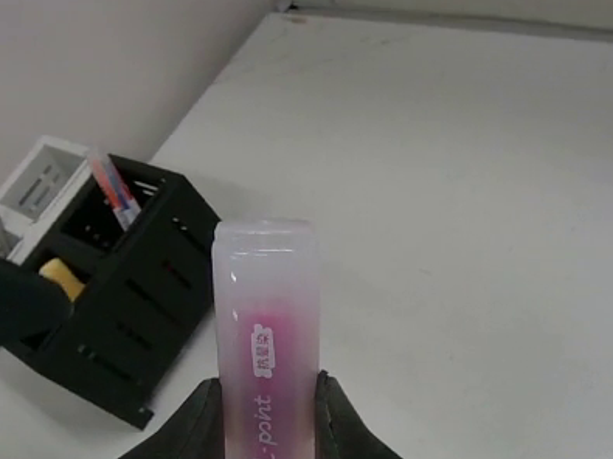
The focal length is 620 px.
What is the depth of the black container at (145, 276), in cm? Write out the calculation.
Real span ≈ 18.5 cm
Edge pixels: (63, 384), (175, 173)
Span in the image = √((175 - 63)² + (384 - 173)²) = 239 px
Distance = focal length · real span / span in the image = 620 · 18.5 / 239 = 48.0 cm
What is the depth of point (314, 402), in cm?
14.4
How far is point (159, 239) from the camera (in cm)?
48.5
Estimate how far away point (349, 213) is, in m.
0.569
